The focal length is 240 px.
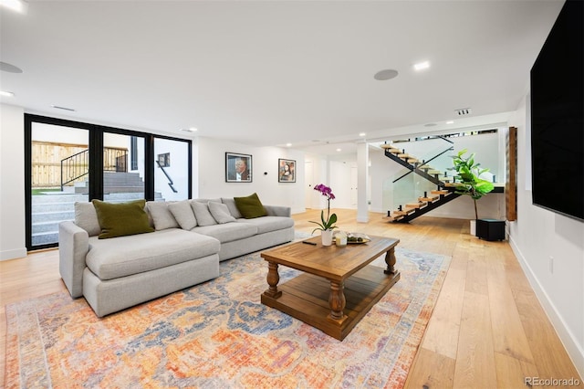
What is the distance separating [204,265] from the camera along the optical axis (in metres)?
2.64

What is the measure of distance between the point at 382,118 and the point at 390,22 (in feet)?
8.83

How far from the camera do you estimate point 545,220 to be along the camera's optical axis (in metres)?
2.20

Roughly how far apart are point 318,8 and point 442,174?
646 cm

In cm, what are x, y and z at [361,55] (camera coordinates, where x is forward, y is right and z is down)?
(218, 63, -126)

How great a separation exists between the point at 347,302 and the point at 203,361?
3.91 feet

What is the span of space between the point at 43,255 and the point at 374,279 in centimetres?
486

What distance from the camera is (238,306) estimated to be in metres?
2.16

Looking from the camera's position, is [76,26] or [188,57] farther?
[188,57]

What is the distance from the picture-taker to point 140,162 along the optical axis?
521 cm

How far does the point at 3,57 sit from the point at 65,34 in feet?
3.06

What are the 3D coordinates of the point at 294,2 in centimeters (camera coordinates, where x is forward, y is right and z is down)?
(155, 1, -123)

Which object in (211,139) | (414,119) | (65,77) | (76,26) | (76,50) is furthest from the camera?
(211,139)

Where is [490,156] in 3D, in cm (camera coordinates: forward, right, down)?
(670, 550, -105)

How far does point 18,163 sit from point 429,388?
559 cm

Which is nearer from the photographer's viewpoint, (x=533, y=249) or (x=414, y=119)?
(x=533, y=249)

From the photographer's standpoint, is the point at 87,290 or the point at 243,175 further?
the point at 243,175

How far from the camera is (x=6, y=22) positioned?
172cm

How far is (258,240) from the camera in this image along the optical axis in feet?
12.6

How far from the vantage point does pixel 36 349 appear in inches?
63.5

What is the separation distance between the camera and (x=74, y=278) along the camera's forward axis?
224 centimetres

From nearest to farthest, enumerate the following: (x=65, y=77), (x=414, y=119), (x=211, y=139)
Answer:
(x=65, y=77), (x=414, y=119), (x=211, y=139)

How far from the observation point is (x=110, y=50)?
210 centimetres
